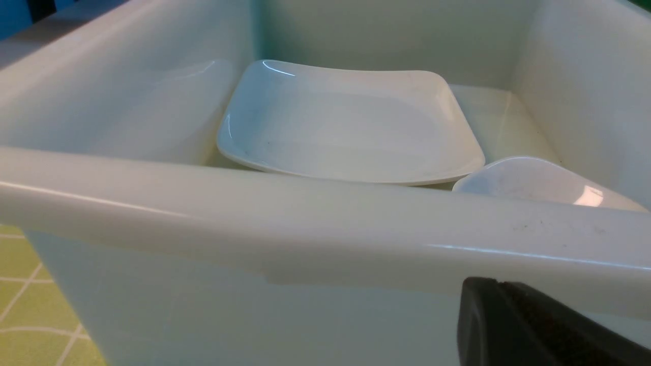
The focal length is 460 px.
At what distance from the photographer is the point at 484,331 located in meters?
0.087

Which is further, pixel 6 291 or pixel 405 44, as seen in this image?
pixel 405 44

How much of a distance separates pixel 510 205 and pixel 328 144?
0.298 m

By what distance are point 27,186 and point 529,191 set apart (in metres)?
0.331

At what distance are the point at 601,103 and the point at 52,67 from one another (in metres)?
0.402

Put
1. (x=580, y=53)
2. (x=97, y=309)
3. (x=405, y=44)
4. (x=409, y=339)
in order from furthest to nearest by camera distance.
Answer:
(x=405, y=44)
(x=580, y=53)
(x=97, y=309)
(x=409, y=339)

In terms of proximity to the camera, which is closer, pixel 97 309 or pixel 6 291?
pixel 97 309

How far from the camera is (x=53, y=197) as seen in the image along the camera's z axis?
0.427 ft

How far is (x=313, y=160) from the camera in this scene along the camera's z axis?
1.317 ft

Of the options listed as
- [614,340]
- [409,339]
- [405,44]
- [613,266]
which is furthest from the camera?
[405,44]

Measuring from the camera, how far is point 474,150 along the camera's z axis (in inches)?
16.80

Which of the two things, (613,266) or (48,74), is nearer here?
(613,266)

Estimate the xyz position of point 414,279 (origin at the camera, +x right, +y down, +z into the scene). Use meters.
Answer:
(0.023, 0.024, 0.123)

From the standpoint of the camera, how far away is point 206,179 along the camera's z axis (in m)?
0.139

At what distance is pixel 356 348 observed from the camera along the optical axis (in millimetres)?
178

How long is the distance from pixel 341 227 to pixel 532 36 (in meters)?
0.511

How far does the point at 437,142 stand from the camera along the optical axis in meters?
0.443

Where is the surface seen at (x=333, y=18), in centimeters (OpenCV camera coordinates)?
(0.7, -20.4, 55.2)

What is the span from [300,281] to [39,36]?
28.84 inches

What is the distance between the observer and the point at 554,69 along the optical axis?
0.480 meters

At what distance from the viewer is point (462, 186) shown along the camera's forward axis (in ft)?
1.106

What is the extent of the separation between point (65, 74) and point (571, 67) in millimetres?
433

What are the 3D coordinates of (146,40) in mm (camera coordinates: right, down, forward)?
(-109, -89, 277)
